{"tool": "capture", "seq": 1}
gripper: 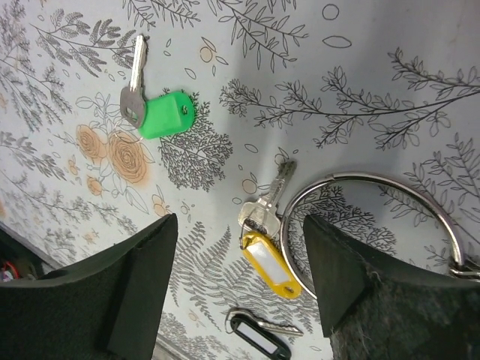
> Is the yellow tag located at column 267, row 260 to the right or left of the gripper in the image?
right
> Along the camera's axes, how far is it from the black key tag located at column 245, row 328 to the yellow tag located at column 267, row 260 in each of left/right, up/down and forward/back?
0.5 inches to the right, 2.3 inches up and 1.3 inches back
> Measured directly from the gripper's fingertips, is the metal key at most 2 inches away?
yes
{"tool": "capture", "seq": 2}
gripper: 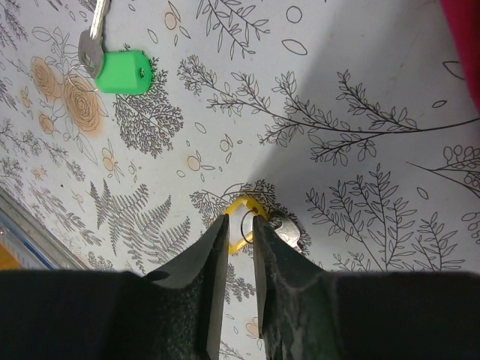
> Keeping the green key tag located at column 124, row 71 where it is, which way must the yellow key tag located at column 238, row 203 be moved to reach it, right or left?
left
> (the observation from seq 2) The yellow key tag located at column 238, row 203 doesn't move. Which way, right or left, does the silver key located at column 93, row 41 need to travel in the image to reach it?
right
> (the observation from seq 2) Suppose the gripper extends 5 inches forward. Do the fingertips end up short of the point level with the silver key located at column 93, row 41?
no
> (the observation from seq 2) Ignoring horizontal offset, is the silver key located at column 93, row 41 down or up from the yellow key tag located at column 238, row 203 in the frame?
up
